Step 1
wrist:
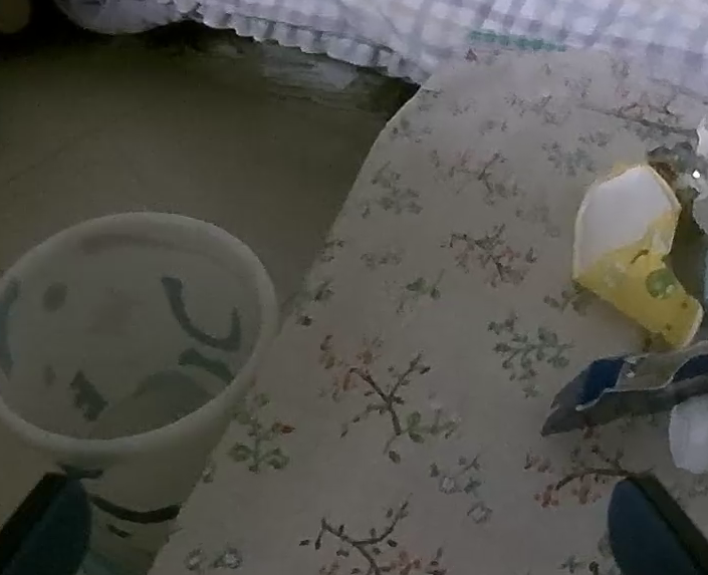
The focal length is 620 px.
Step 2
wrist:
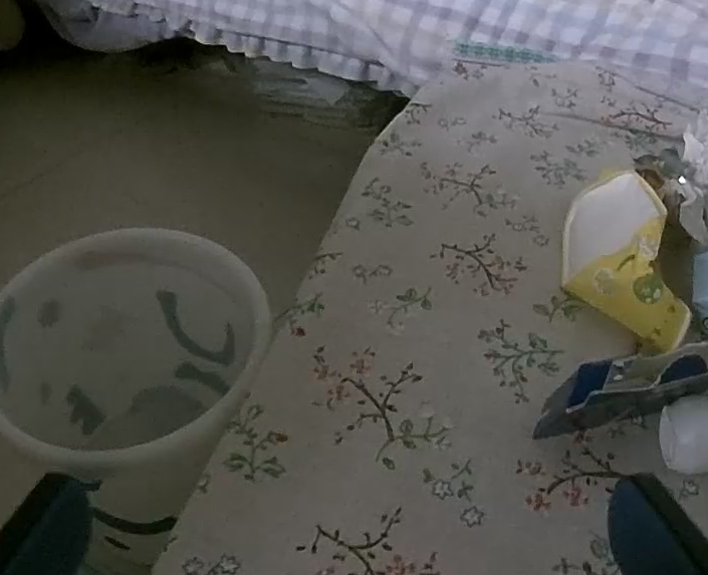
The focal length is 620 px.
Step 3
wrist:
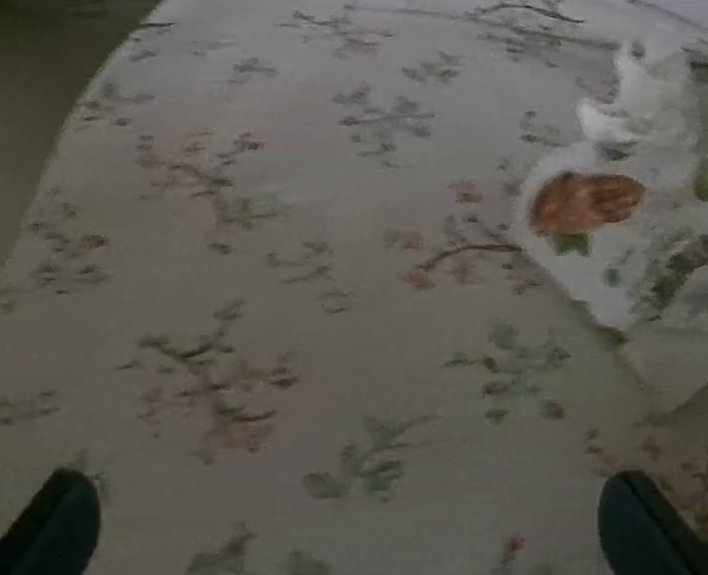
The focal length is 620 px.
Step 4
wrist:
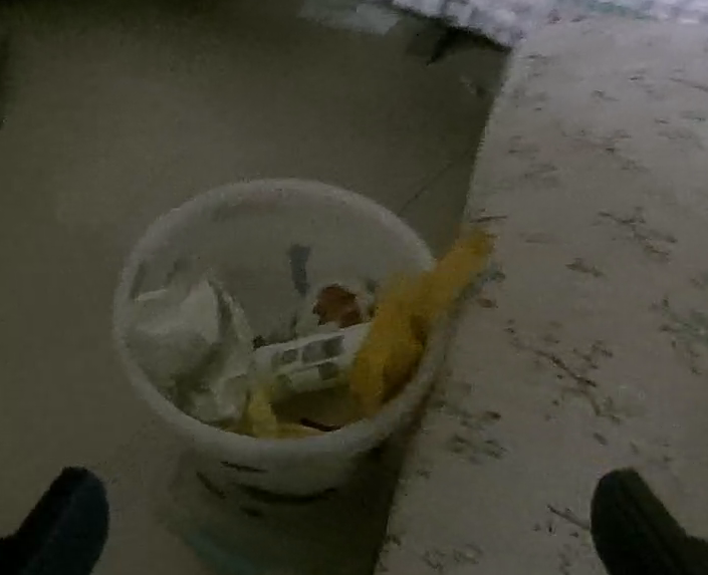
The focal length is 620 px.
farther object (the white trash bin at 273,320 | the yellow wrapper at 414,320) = the white trash bin
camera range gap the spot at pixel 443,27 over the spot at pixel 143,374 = 30.0 inches
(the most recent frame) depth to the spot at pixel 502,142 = 16.4 inches
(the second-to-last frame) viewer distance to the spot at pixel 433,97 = 10.6 inches
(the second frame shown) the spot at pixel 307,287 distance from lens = 13.9 inches
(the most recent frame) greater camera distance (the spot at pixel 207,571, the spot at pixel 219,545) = the spot at pixel 207,571
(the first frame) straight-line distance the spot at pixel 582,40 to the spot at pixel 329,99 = 24.8 inches
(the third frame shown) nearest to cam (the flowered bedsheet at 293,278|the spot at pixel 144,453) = the spot at pixel 144,453
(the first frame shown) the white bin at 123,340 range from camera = 17.6 inches
